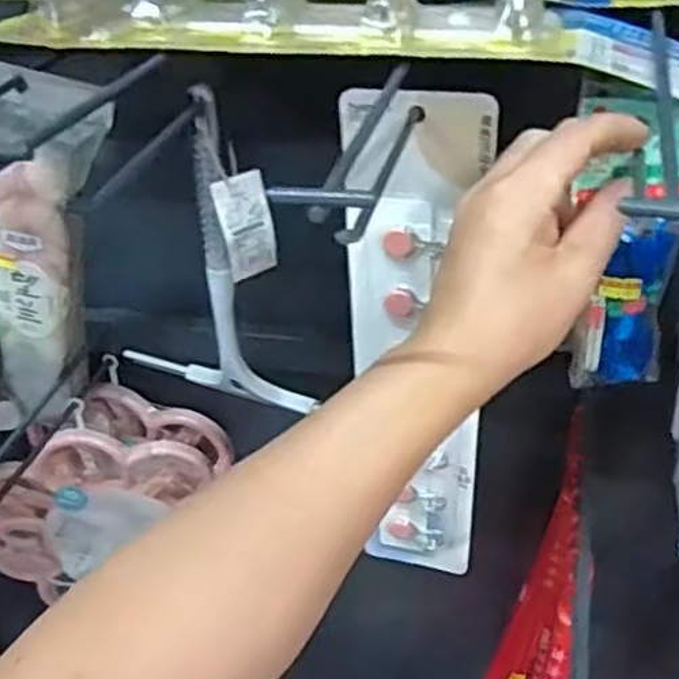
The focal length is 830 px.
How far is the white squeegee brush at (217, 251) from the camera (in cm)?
56.6
